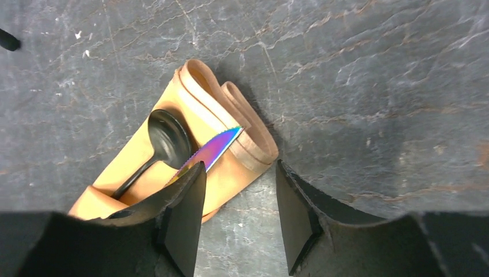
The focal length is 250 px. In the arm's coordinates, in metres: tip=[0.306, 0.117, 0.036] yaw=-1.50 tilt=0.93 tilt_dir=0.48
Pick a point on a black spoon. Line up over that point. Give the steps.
Black spoon: pixel (168, 135)
Going straight down, the gripper lands at: (249, 164)
Offset right in the picture ≈ -0.060 m
Offset up in the picture ≈ 0.017 m
Picture right, in the arm's axes = (cos(yaw), sin(yaw)) = (cos(-1.50), sin(-1.50)) = (0.071, -0.997)
Picture up, in the arm's axes = (-sin(yaw), cos(yaw)) = (0.997, 0.071)
Move = offset right × picture right + offset up × picture up = -0.060 × (0.071, -0.997) + 0.017 × (0.997, 0.071) = (0.013, 0.061) m
Goal = tip + move = (0.306, 0.117) + (0.013, 0.061) = (0.319, 0.178) m
Length of the move = √(0.013² + 0.061²) = 0.062 m
Lined up already (within 0.02 m)? 0.062 ≥ 0.02, so no
